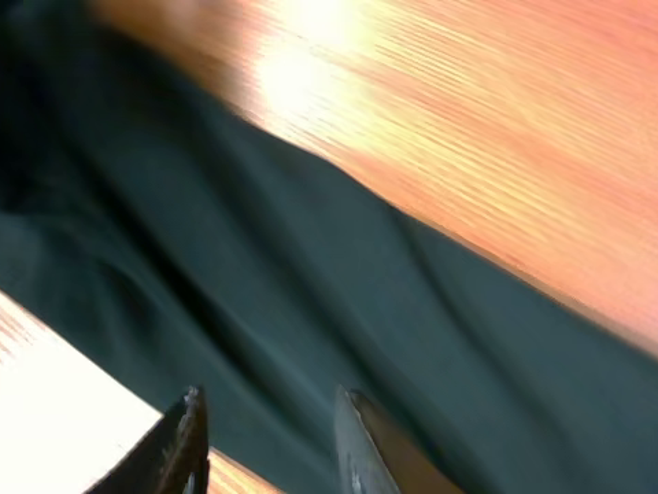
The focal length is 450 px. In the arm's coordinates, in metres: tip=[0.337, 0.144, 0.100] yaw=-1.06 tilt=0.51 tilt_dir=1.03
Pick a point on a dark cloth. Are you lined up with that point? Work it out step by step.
Dark cloth: pixel (258, 261)
Spot straight below the gripper: (349, 325)
Error right in the picture ≈ -0.045 m
Error up in the picture ≈ 0.029 m
Picture right, in the arm's axes = (cos(yaw), sin(yaw)) = (cos(-1.06), sin(-1.06)) = (0.489, -0.872)
Picture up, in the arm's axes = (-sin(yaw), cos(yaw)) = (0.872, 0.489)
Move = error right * picture right + error up * picture up = -0.045 * (0.489, -0.872) + 0.029 * (0.872, 0.489) = (0.003, 0.053) m
Goal = tip + move = (0.337, 0.144) + (0.003, 0.053) = (0.340, 0.197) m
Length of the move = sqrt(0.003^2 + 0.053^2) = 0.053 m
Lined up (within 0.02 m)? 0.053 >= 0.02, so no
